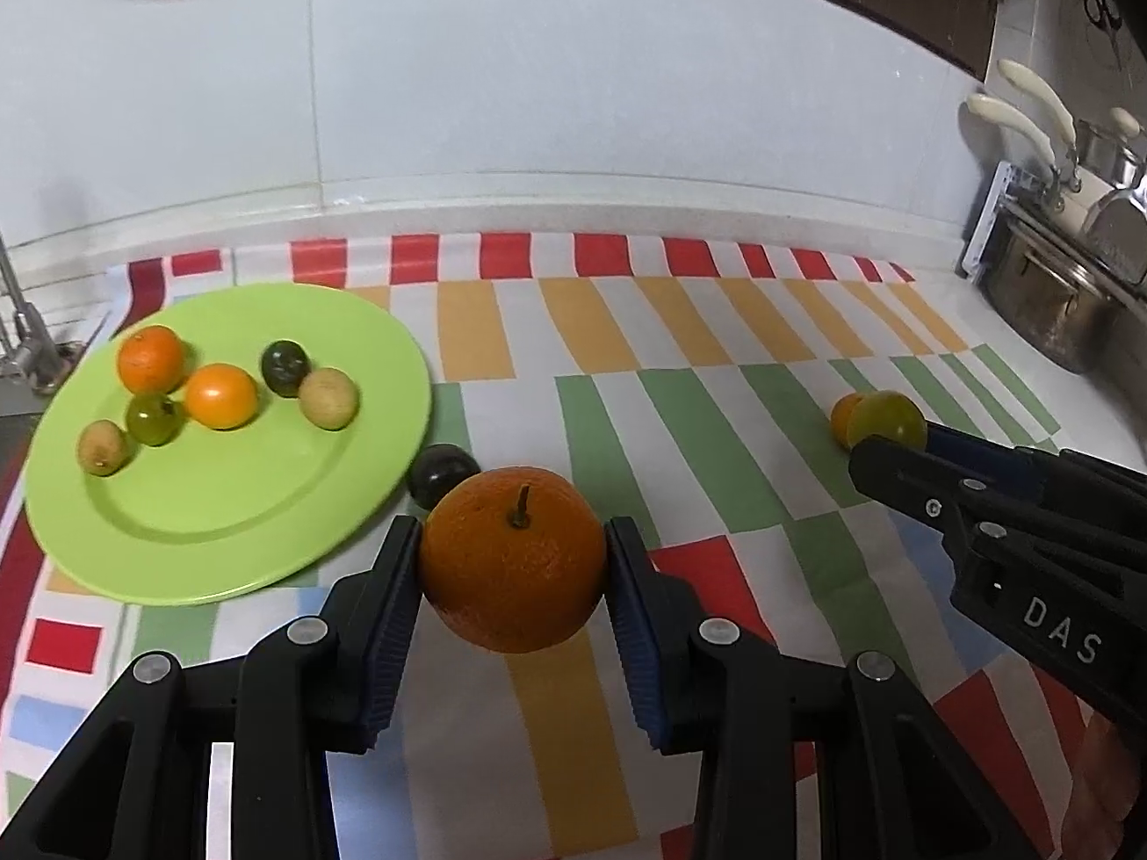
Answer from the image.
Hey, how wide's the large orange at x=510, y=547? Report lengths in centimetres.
3.6
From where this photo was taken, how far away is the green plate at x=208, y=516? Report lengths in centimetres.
20.0
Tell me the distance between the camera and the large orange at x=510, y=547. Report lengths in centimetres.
9.2
